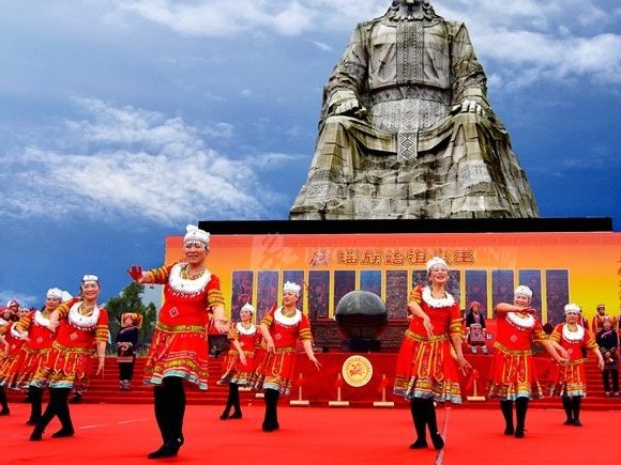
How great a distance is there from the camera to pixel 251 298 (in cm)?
1802

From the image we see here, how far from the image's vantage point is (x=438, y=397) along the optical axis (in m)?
4.77

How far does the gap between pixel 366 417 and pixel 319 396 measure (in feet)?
8.93

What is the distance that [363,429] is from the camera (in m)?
6.58

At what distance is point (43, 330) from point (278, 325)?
219 centimetres

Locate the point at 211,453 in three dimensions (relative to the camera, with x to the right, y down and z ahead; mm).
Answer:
(-663, 1506, 4554)

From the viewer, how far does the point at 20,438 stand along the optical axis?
564cm

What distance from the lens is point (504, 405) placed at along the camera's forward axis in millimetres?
6120

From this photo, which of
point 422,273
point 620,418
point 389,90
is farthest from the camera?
point 389,90

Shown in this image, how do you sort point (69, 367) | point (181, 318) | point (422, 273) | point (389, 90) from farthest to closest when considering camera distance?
point (389, 90) > point (422, 273) > point (69, 367) > point (181, 318)

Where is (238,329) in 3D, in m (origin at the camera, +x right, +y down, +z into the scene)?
(-0.99, 1.36, 9.36)

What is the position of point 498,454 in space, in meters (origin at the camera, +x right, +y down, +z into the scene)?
(1.32, 1.57, 4.51)

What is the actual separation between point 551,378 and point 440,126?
11.4 m

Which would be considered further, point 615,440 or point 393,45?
point 393,45

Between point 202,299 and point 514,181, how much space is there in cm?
1611

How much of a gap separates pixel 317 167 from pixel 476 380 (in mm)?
9390

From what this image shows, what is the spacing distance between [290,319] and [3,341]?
445 centimetres

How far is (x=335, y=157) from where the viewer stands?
18.7 m

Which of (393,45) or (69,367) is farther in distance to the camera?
(393,45)

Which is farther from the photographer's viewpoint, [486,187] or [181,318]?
[486,187]

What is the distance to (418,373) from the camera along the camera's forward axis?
4860mm

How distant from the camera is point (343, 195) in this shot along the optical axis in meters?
18.7

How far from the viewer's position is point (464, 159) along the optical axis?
58.7 feet
